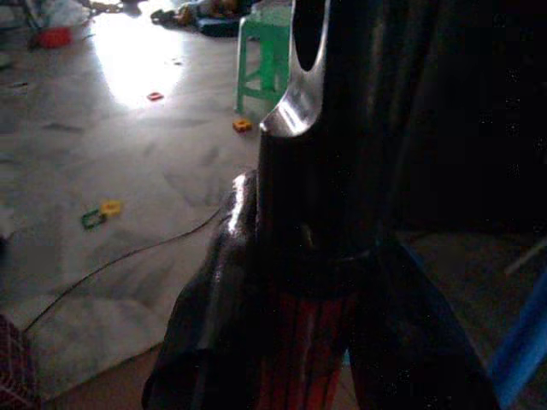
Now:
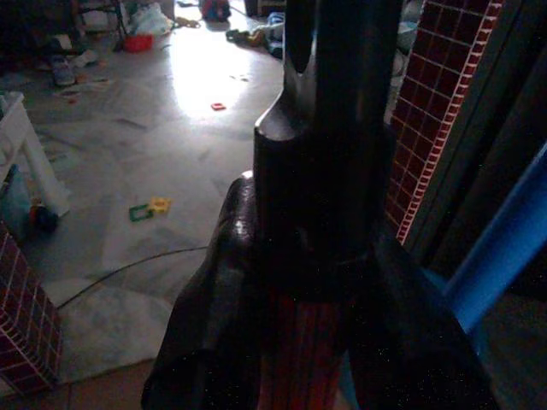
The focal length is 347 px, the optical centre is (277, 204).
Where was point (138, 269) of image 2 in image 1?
[101, 276]
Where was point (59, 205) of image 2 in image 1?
[3, 227]
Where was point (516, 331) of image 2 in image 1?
[458, 265]
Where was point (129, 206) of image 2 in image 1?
[79, 214]
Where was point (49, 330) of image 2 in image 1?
[19, 353]
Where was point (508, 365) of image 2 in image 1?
[454, 295]
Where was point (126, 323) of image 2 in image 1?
[99, 330]
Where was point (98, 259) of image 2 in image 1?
[58, 273]
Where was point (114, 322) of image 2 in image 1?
[87, 331]
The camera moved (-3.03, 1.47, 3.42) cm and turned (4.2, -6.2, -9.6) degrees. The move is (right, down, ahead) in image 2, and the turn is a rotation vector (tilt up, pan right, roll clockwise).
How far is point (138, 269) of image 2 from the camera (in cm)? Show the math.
Match in image 1: (101, 276)
Lens distortion: small
Without the rotation = (101, 276) rotated by (-4.2, 6.2, 9.6) degrees = (133, 272)
Disparity in x = 133 − 138 = -5 px, too small to triangulate
Depth ≈ 100.5 cm
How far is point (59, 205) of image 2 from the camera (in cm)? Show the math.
Match in image 1: (3, 227)
Lens distortion: small
Without the rotation = (3, 227) rotated by (-4.2, 6.2, 9.6) degrees = (57, 210)
Disparity in y = 210 − 205 = 5 px, too small to triangulate
Depth ≈ 111.9 cm
